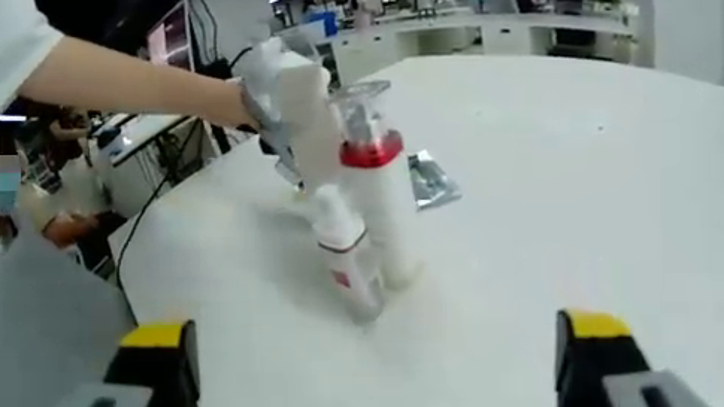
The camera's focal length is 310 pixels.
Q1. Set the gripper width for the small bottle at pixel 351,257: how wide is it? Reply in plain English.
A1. The estimated width of the small bottle at pixel 351,257 is 3.1 centimetres.

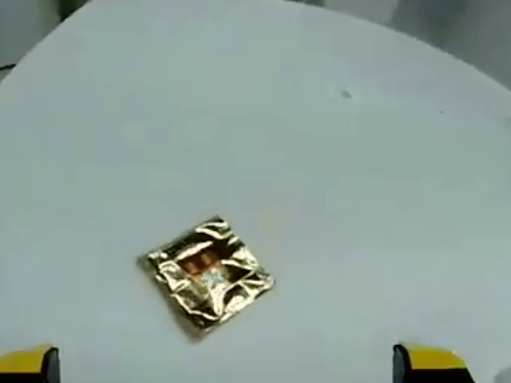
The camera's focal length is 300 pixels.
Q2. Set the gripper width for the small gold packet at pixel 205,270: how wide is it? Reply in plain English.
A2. The estimated width of the small gold packet at pixel 205,270 is 5.9 centimetres.

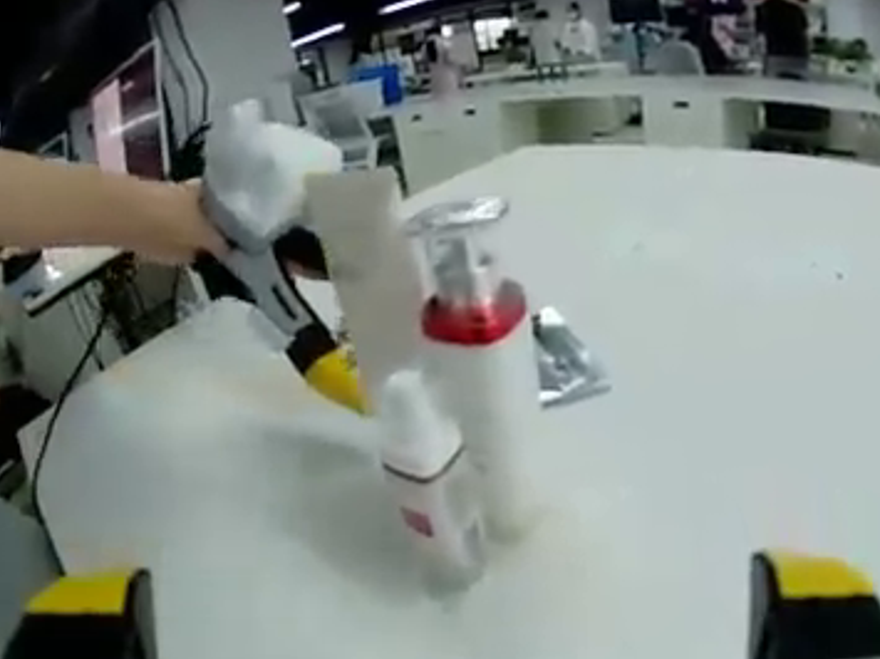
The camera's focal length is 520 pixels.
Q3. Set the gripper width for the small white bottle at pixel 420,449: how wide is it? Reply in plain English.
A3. The estimated width of the small white bottle at pixel 420,449 is 3.2 centimetres.

